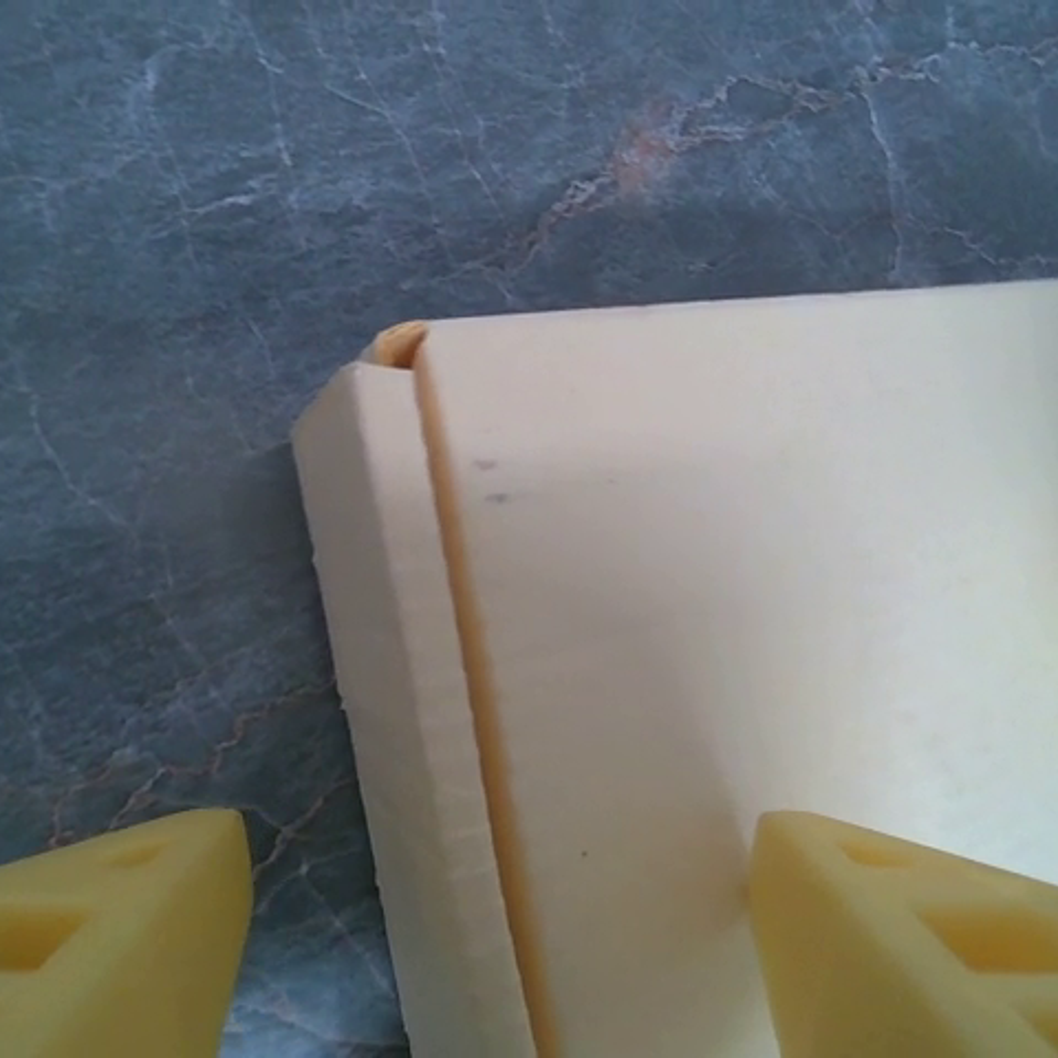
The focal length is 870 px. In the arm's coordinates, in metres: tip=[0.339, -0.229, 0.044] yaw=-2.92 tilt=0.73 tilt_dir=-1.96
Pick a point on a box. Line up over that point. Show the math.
Box: pixel (783, 618)
Where the gripper would land: (498, 851)
Error right in the image ≈ 0.033 m
Error up in the image ≈ 0.024 m
Image right, in the arm's axes = (cos(yaw), sin(yaw)) = (cos(-2.92), sin(-2.92)) = (-0.976, -0.220)
Image up, in the arm's axes = (-sin(yaw), cos(yaw)) = (0.220, -0.976)
Move = error right · image right + error up · image up = 0.033 · (-0.976, -0.220) + 0.024 · (0.220, -0.976) = (-0.027, -0.031) m
Target = tip + move = (0.339, -0.229) + (-0.027, -0.031) = (0.312, -0.260) m
Distance to move = √((-0.027)² + (-0.031)²) = 0.041 m
Lined up to begin with (within 0.02 m)? 0.041 ≥ 0.02, so no
